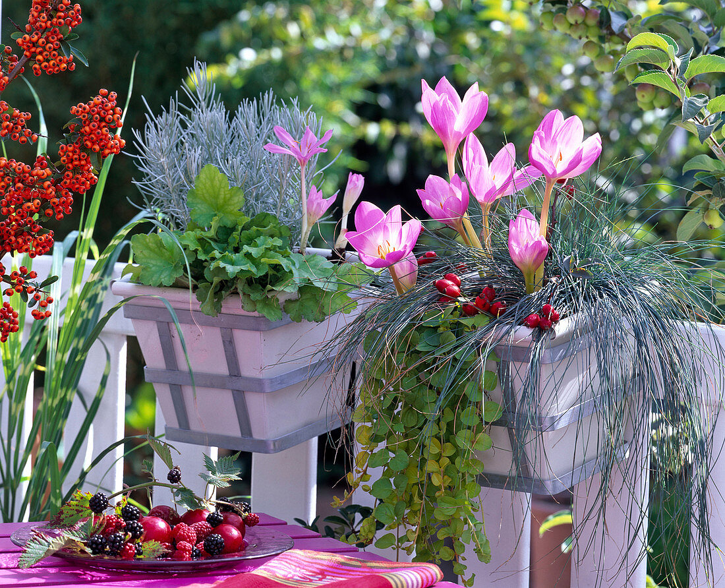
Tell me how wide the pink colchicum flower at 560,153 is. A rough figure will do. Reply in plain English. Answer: The estimated width of the pink colchicum flower at 560,153 is 6cm.
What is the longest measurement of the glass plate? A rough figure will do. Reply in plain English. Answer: The actual length of the glass plate is close to 26cm.
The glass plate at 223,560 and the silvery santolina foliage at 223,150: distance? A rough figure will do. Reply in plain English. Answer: Measured in 3D, the distance from the glass plate at 223,560 to the silvery santolina foliage at 223,150 is 50cm.
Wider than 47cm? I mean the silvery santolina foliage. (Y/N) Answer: N
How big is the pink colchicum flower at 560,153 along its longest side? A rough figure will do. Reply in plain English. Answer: The estimated length of the pink colchicum flower at 560,153 is 11cm.
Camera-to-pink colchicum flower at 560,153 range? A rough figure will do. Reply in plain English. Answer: Seen from the camera, the pink colchicum flower at 560,153 lies at a depth of 115cm.
